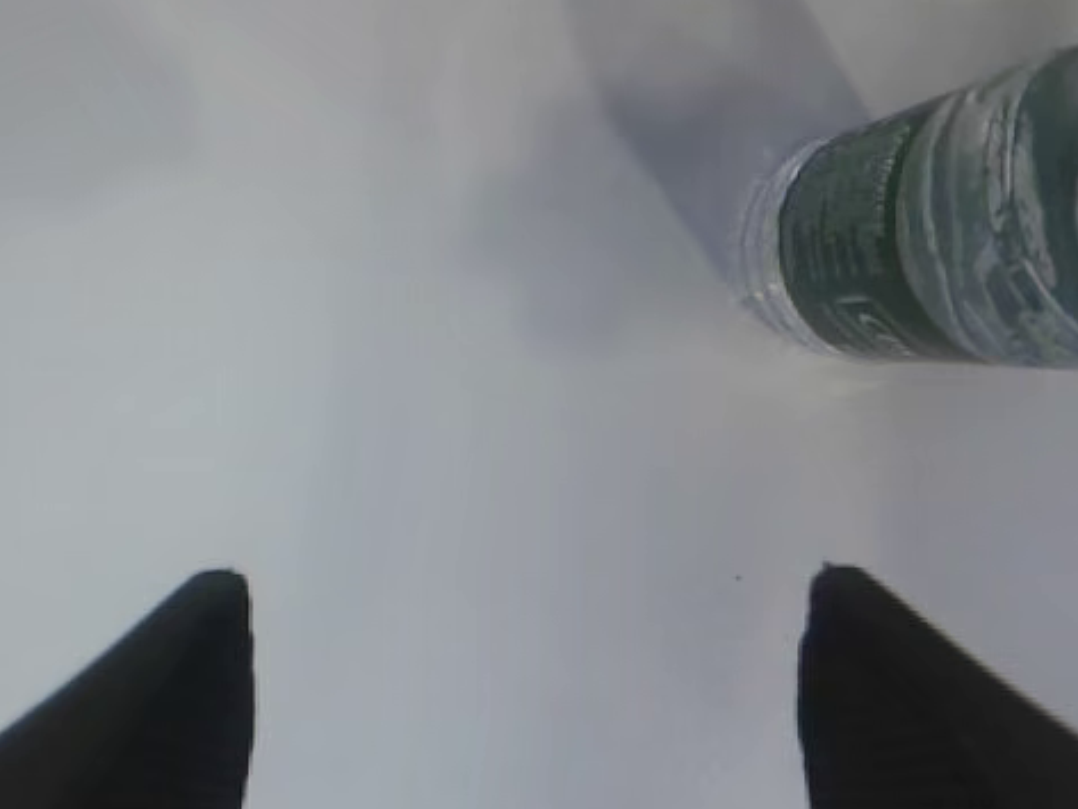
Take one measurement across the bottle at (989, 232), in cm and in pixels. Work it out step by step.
Real span ~ 5.0 cm
Edge pixels: (989, 83), (989, 361)
Span in the image = 361 - 83 = 278 px
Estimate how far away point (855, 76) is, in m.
0.295
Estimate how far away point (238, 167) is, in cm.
26.6
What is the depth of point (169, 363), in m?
0.264
